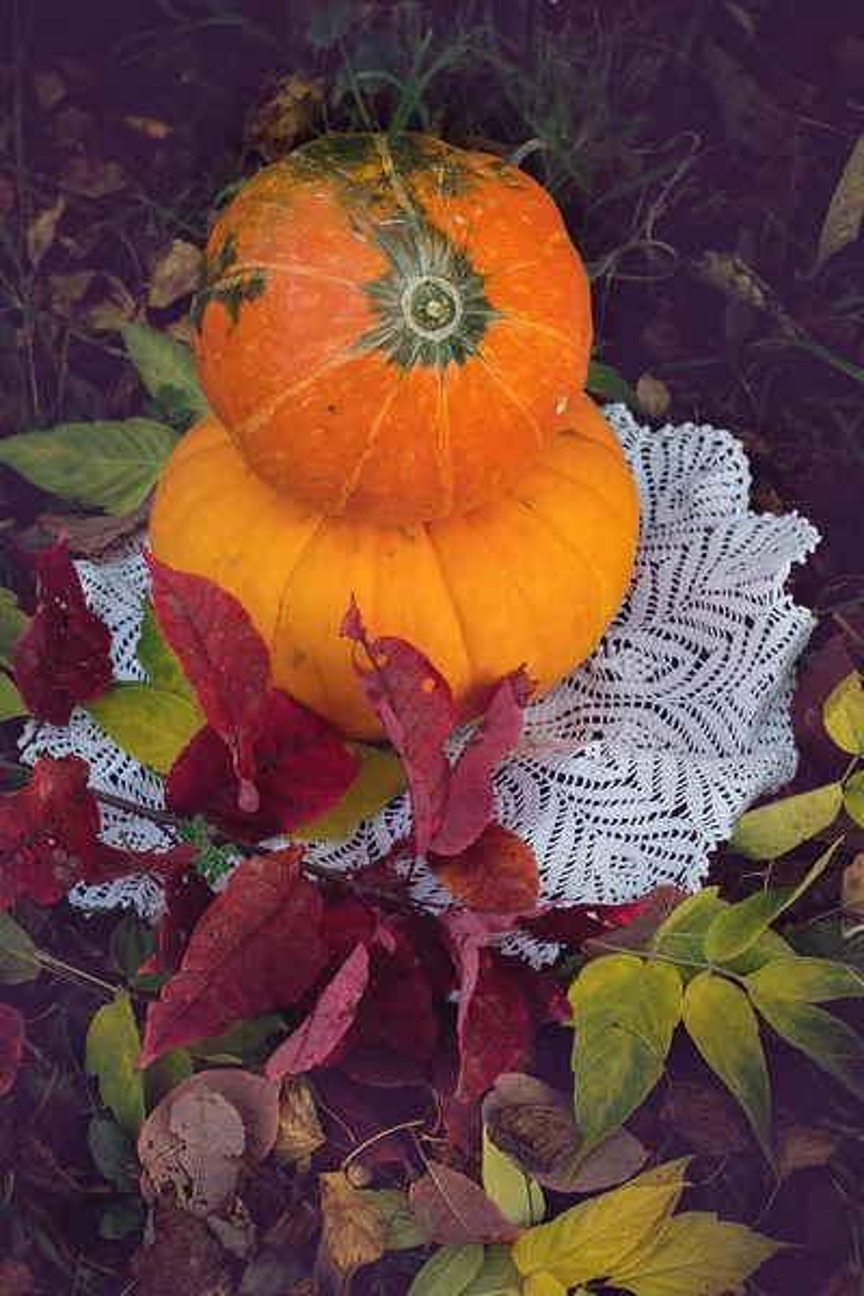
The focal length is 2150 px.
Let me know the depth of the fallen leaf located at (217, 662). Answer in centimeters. Approximately 82.8 centimetres.
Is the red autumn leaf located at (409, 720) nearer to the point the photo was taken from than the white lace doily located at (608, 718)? Yes.
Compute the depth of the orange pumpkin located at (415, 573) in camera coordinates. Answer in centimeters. Approximately 88.5 centimetres.
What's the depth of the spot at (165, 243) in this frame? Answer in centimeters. Approximately 119.4 centimetres.
